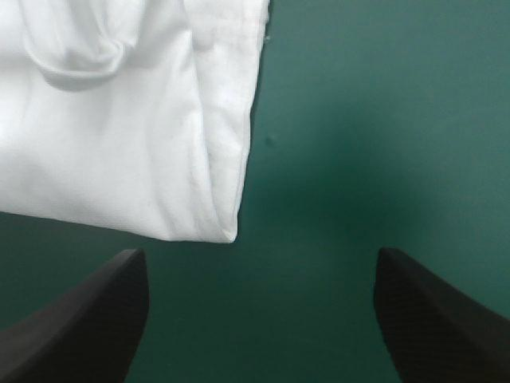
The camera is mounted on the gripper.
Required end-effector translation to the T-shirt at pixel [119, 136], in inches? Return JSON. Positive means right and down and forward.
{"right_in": -2.7, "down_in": -0.9, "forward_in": 3.3}
